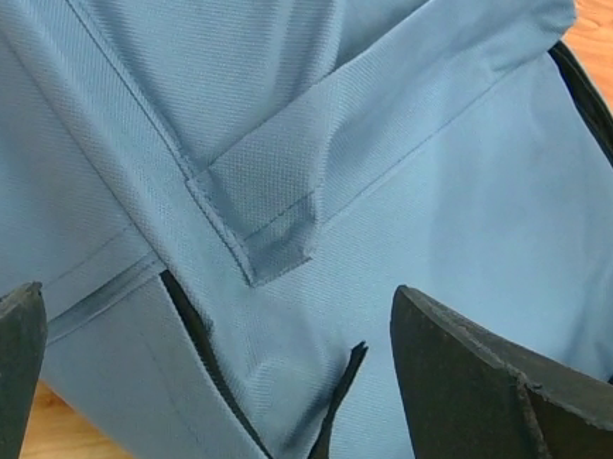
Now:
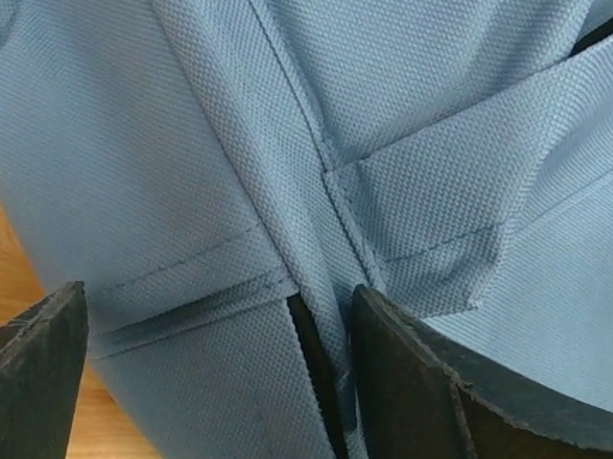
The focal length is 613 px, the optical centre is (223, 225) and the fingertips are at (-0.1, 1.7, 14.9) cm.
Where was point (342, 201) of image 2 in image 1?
[203, 199]
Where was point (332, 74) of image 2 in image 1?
[178, 106]
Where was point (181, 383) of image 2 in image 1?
[97, 357]
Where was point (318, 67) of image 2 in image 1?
[167, 103]
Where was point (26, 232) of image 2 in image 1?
out of view
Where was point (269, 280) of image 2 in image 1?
[145, 263]
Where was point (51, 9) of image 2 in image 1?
out of view
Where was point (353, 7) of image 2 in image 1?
[185, 58]
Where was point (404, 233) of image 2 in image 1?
[251, 214]
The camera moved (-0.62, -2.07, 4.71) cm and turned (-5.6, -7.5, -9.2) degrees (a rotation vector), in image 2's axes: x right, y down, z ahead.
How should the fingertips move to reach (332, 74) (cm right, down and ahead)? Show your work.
Same point in image 1: (178, 106)
Lens distortion: small
With the camera's turn undone = (178, 106) rotated by (5.6, 7.5, 9.2) degrees = (283, 43)
Shift in x = 283 - 332 = -49 px
Pixels from centre = 283 - 223 = 60 px
Depth = (focal length * move right - pixels from centre * move ahead) / shift = (613 * (-0.62) - 60 * 4.71) / (-49) = (-380.06 - 282.6) / (-49) = -662.66 / (-49) = 13.5 cm
Right of the camera = (x - centre x) * depth / focal length = (332 - 223) * 13.5 / 613 = 2.4 cm
Down from the camera = (y - centre y) * depth / focal length = (74 - 225) * 13.5 / 613 = -3.3 cm
From the fingertips = (right, down, depth) - fingertips = (2.4, -3.3, 13.5) - (-0.1, 1.7, 14.9) = (2.5, -5.0, -1.4) cm
Would the fingertips close on that exact spot? no
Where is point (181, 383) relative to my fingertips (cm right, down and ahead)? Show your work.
Same point in image 1: (97, 357)
Lens distortion: small
With the camera's turn undone = (97, 357) rotated by (5.6, 7.5, 9.2) degrees = (166, 279)
Shift in y = 279 - 383 = -104 px
Pixels from centre = 279 - 225 = 54 px
Depth = (focal length * move down - pixels from centre * move ahead) / shift = (613 * (-2.07) - 54 * 4.71) / (-104) = (-1268.91 - 254.34) / (-104) = -1523.25 / (-104) = 14.6 cm
Right of the camera = (x - centre x) * depth / focal length = (181 - 223) * 14.6 / 613 = -1.0 cm
Down from the camera = (y - centre y) * depth / focal length = (383 - 225) * 14.6 / 613 = 3.8 cm
From the fingertips = (right, down, depth) - fingertips = (-1.0, 3.8, 14.6) - (-0.1, 1.7, 14.9) = (-0.9, 2.1, -0.3) cm
Would the fingertips close on that exact spot? maybe
